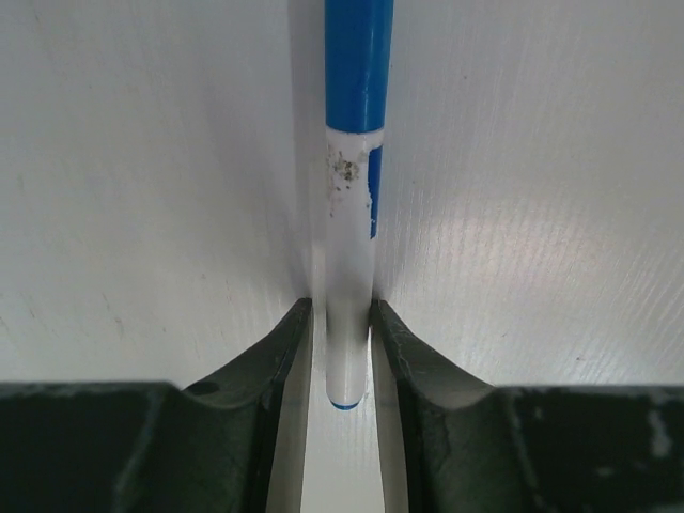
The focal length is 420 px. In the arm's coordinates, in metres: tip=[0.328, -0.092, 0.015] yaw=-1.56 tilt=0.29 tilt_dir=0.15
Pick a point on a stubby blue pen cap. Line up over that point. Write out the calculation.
Stubby blue pen cap: pixel (357, 24)
Where the gripper would land: (339, 309)
Gap right in the image ≈ 0.006 m
Gap up in the image ≈ 0.091 m
Image right, in the arm's axes = (cos(yaw), sin(yaw)) = (cos(-1.56), sin(-1.56)) = (0.011, -1.000)
Image up, in the arm's axes = (-sin(yaw), cos(yaw)) = (1.000, 0.011)
Move = gap right · image right + gap up · image up = 0.006 · (0.011, -1.000) + 0.091 · (1.000, 0.011) = (0.091, -0.005) m
New position = tip + move = (0.328, -0.092) + (0.091, -0.005) = (0.419, -0.097) m
Length of the move = √(0.091² + (-0.005)²) = 0.091 m
Lined up before moving (within 0.02 m)? 0.091 ≥ 0.02, so no
